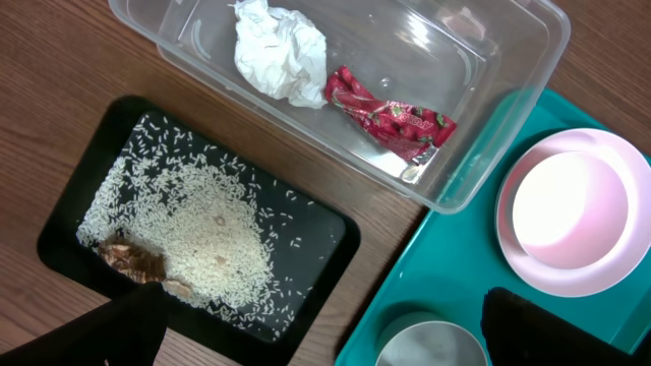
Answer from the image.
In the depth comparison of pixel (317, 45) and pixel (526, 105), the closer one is pixel (526, 105).
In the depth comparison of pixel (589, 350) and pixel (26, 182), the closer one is pixel (589, 350).
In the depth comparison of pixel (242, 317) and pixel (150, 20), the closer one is pixel (150, 20).
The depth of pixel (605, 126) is 37.4 centimeters.
